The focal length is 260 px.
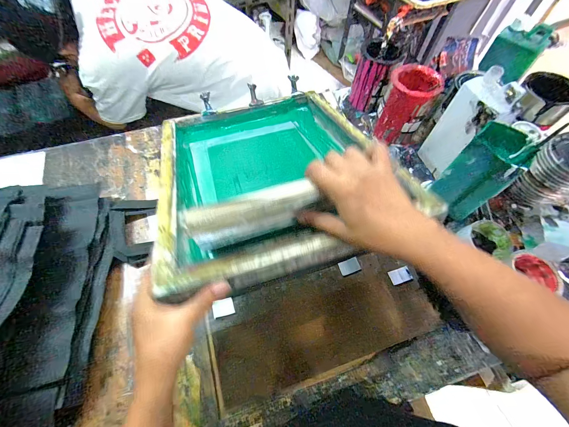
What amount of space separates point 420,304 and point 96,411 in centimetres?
57.3

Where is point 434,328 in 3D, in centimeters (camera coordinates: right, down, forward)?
(26.9, 20.7, 46.3)

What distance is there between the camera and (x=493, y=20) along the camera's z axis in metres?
1.58

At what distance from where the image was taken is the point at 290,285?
0.50m

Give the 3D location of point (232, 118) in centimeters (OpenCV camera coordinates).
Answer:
(-13.5, -24.5, 66.5)

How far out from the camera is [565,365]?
0.857ft

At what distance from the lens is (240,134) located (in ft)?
2.14

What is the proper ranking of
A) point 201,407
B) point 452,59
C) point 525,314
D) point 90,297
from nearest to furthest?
point 525,314 < point 201,407 < point 90,297 < point 452,59

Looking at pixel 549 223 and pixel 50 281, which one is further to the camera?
pixel 549 223

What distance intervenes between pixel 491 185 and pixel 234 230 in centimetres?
43.2

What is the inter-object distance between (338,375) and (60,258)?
517 mm

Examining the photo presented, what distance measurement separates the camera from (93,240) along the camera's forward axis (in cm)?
49.6

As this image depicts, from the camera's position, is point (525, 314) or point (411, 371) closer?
point (525, 314)

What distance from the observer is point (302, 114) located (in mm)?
673

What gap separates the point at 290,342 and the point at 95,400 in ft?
1.06

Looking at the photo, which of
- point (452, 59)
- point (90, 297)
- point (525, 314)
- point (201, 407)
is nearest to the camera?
point (525, 314)

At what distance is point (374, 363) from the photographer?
44.4cm

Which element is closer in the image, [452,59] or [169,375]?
[169,375]

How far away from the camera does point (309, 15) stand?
208.2 cm

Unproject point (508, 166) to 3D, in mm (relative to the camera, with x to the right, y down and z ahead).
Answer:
(346, -73, 400)

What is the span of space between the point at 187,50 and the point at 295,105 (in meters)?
0.32

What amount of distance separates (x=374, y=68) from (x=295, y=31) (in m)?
1.97

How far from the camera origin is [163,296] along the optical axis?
11.83 inches
